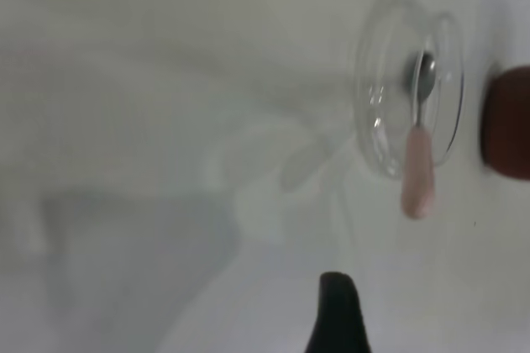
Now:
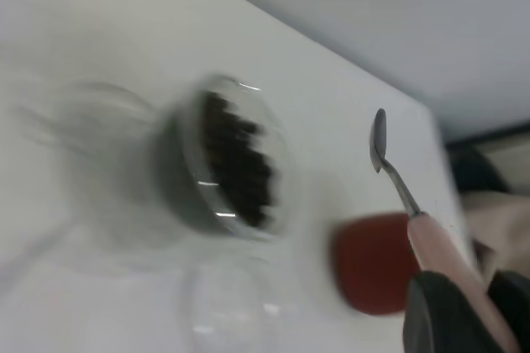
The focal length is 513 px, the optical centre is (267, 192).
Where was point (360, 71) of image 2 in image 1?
out of view
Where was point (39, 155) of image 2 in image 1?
out of view
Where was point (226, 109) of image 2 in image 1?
out of view
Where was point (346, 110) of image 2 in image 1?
out of view
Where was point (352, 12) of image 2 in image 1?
out of view
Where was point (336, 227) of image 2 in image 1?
[499, 70]
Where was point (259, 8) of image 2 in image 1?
out of view
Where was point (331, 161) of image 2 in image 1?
out of view
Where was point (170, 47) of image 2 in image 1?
out of view
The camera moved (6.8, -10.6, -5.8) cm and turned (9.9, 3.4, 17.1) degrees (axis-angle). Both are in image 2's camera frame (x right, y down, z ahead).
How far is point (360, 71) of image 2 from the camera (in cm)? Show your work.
Same point in image 1: out of view, so can't triangulate
Estimated depth: about 67.3 cm
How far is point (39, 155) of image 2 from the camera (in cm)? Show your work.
Same point in image 1: out of view, so can't triangulate
Estimated depth: about 25.5 cm
